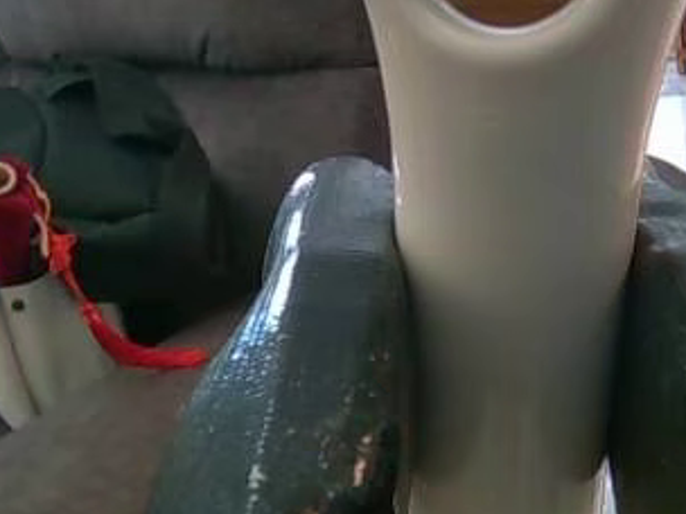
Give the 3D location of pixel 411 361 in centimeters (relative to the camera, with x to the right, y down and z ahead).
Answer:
(0.6, 0.8, 7.6)

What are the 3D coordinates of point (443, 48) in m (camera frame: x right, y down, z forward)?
(0.007, -0.015, 0.064)

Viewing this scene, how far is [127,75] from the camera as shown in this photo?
0.905 m

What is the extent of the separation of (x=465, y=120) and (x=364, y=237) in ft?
0.057

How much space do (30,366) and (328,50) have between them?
0.377m

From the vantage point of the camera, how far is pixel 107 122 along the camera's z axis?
84.1 centimetres

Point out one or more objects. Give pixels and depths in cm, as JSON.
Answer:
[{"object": "broom handle", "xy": [517, 188], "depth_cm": 6.6}]

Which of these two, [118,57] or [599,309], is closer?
[599,309]

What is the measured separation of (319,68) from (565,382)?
29.01 inches

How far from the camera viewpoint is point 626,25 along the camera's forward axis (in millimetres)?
60

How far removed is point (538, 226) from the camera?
0.068 m

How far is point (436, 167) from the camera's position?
0.228 feet

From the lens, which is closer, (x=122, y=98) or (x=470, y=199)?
(x=470, y=199)

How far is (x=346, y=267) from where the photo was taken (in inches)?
2.98

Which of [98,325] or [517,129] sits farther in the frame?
[98,325]

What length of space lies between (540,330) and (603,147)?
0.64 inches

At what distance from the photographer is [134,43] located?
3.012 ft

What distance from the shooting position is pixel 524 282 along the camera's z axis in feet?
0.231
